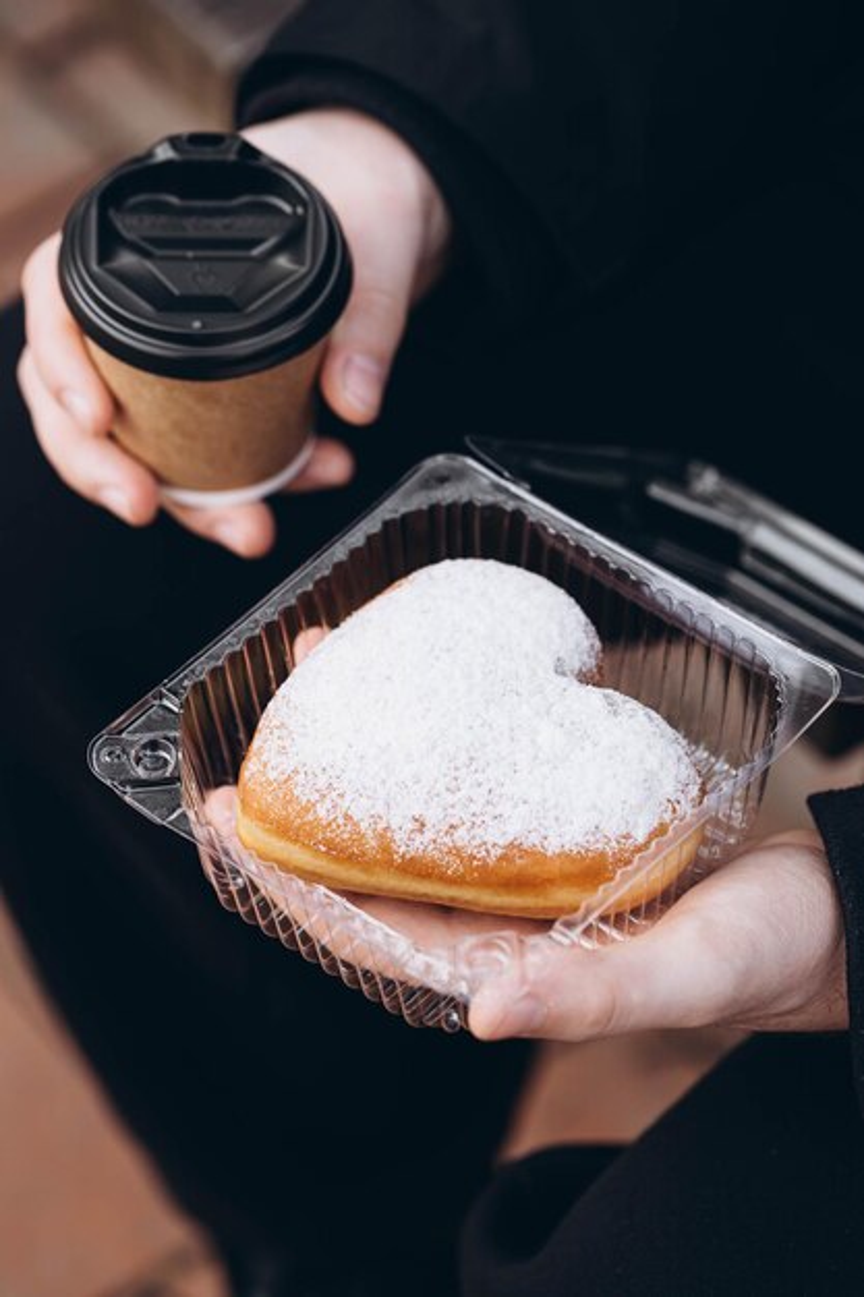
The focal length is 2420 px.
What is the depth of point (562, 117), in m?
0.70
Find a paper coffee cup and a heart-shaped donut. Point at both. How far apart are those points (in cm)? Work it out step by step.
Paper coffee cup: pixel (206, 311), depth ≈ 60.5 cm
Heart-shaped donut: pixel (463, 751), depth ≈ 55.7 cm
Offset across the image ≈ 12.5 cm
Depth offset = 60.5 − 55.7 = 4.8 cm
Total distance = √(offset across the image² + depth offset²) = √(12.5² + 4.8²) = 13.4 cm
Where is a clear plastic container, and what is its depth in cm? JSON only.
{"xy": [639, 649], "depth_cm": 61.8}
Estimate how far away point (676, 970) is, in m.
0.54
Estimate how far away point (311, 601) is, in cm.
62.0
